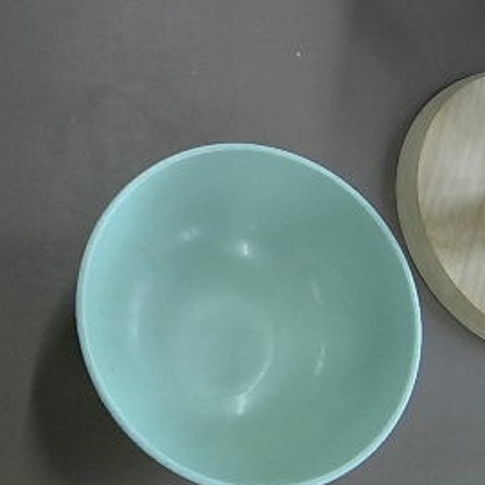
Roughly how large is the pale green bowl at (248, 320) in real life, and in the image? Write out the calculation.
Actual size ≈ 13.4 cm
Edges: (120, 191), (377, 448)
Size in pixels = √((377 − 120)² + (448 − 191)²) = 363 px
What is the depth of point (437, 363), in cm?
38.2
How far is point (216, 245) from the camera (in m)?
0.354
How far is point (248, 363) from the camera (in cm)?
35.2
